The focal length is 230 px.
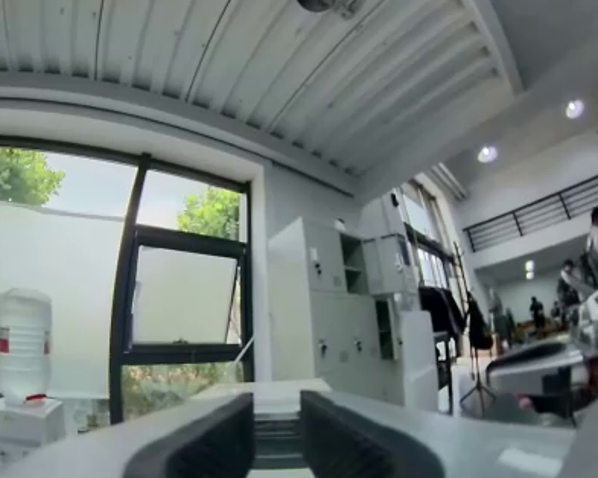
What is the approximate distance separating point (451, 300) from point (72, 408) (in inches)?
162.48

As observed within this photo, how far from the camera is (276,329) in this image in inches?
52.70

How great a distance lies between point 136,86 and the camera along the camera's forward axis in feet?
4.40

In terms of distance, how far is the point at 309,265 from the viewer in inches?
49.30

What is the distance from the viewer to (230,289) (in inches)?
69.76

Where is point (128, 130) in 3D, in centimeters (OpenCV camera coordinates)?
(-116.8, -82.6, 134.2)

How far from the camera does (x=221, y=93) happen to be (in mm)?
1601

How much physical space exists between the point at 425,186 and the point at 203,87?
233.94 inches

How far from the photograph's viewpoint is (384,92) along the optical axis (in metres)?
1.71

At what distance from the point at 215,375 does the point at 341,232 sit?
4.432 ft

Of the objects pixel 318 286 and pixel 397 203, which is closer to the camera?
pixel 318 286

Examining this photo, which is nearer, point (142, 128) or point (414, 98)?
point (142, 128)

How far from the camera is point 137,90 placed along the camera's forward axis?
4.392ft

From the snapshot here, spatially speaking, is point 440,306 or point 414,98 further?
point 440,306

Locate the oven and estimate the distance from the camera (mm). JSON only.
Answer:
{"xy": [268, 391], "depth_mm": 586}

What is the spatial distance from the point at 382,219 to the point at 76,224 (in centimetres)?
313.5

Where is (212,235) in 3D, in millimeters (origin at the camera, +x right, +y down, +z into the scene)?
(-698, -44, 1790)

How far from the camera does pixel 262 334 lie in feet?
4.73
